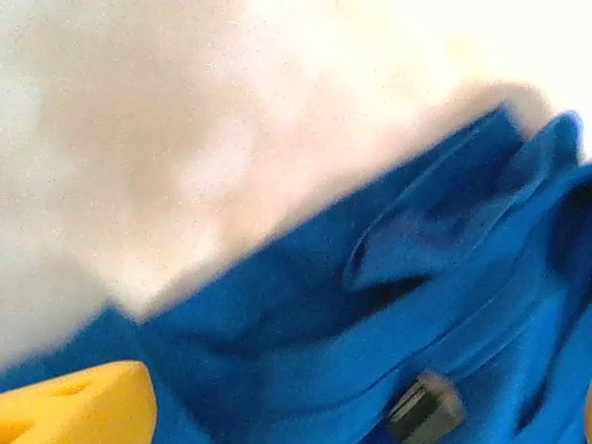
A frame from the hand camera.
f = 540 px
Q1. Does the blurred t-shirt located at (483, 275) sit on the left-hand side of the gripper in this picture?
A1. no

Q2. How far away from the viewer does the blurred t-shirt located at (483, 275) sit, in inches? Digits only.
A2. 6

